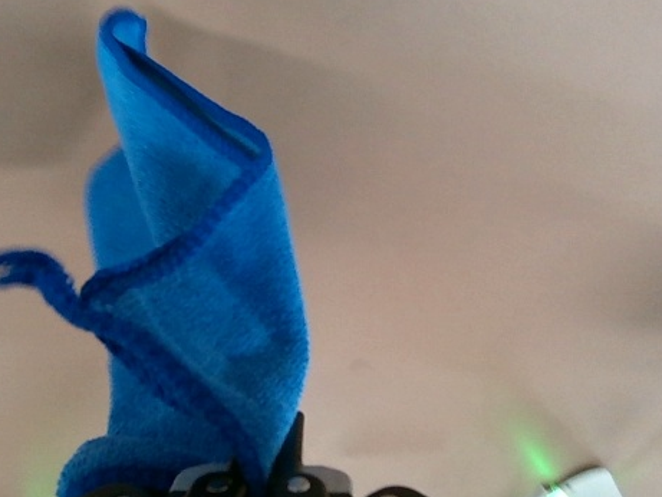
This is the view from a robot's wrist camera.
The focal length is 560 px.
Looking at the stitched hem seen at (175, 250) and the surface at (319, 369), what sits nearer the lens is the stitched hem seen at (175, 250).
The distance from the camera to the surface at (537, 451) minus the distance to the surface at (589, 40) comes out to 46.6 cm.
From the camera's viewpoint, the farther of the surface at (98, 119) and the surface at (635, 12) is the surface at (635, 12).
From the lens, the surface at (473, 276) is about 61.7 cm away.
